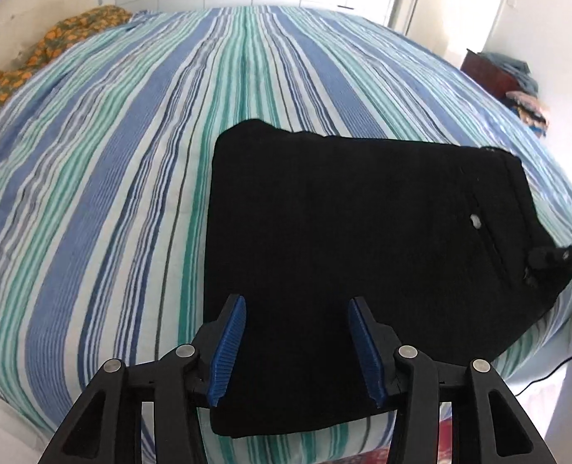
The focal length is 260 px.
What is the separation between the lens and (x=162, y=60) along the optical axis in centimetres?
42.6

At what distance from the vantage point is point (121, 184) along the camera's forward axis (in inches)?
8.89

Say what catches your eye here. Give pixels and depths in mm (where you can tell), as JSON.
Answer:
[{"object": "orange patterned blanket", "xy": [40, 56]}, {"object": "striped bed", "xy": [132, 148], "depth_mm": 261}, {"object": "black pants", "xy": [353, 231], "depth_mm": 151}]

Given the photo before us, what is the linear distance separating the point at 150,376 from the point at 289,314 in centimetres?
7.6

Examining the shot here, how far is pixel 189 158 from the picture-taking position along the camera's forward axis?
0.835ft

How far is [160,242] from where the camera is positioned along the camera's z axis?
0.189 meters

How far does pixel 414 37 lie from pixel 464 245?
2905mm

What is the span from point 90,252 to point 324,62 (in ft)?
1.702

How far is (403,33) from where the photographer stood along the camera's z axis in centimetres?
177.7

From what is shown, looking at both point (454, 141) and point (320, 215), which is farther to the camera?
point (454, 141)

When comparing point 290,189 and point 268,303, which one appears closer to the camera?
point 268,303

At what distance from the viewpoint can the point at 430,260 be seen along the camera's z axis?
0.461 feet

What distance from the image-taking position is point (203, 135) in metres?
0.278

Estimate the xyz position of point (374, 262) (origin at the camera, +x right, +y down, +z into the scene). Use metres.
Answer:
(0.050, 0.017, 0.140)

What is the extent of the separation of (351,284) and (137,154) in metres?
0.269

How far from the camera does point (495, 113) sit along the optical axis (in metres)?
0.472

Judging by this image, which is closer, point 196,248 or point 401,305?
point 401,305

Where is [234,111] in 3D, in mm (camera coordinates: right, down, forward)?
(-71, -163, 317)
